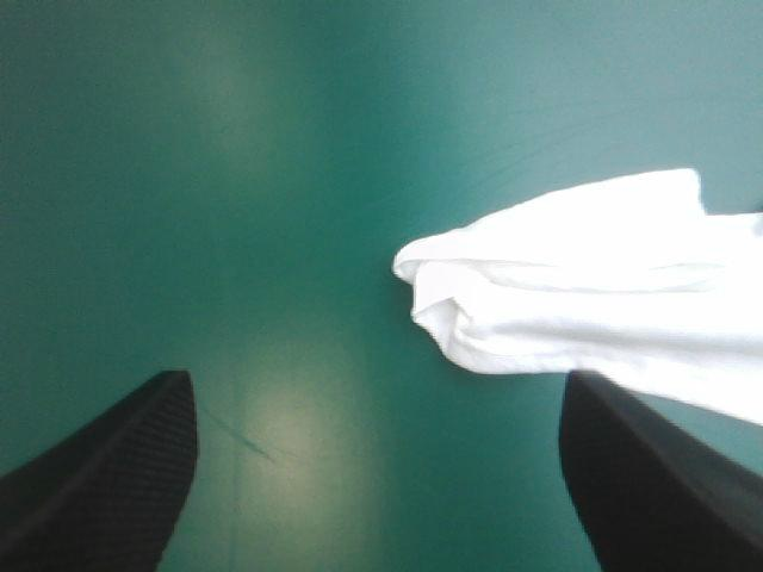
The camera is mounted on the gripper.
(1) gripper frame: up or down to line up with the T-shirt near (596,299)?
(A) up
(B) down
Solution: (B)
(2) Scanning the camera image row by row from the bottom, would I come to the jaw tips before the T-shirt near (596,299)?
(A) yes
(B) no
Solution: (A)
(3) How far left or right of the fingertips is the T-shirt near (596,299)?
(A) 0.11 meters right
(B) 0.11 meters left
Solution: (A)
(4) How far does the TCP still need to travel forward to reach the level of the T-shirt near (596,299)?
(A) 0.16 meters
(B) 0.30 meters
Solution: (A)
